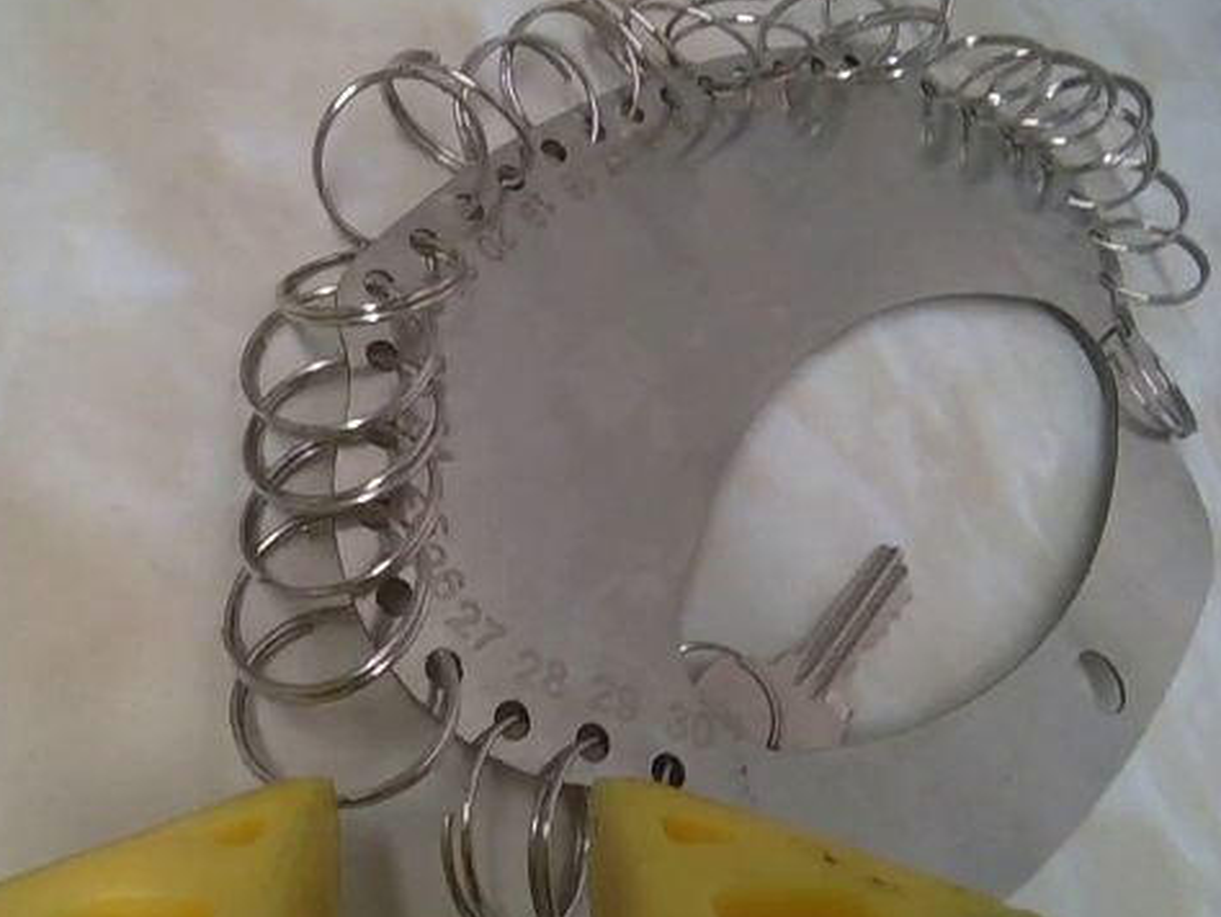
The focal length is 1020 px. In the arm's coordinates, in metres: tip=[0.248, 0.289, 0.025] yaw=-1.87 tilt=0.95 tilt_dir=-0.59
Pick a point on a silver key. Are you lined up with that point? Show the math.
Silver key: pixel (789, 699)
Where the gripper would land, going straight down: (415, 840)
Offset right in the image ≈ 0.050 m
Offset up in the image ≈ 0.018 m
Image right, in the arm's axes = (cos(yaw), sin(yaw)) = (cos(-1.87), sin(-1.87)) = (-0.295, -0.956)
Image up, in the arm's axes = (-sin(yaw), cos(yaw)) = (0.956, -0.295)
Move = offset right × image right + offset up × image up = 0.050 × (-0.295, -0.956) + 0.018 × (0.956, -0.295) = (0.002, -0.053) m
New position = tip + move = (0.248, 0.289) + (0.002, -0.053) = (0.250, 0.236) m
Length of the move = √(0.002² + (-0.053)²) = 0.053 m
Lined up (within 0.02 m)? 0.053 ≥ 0.02, so no
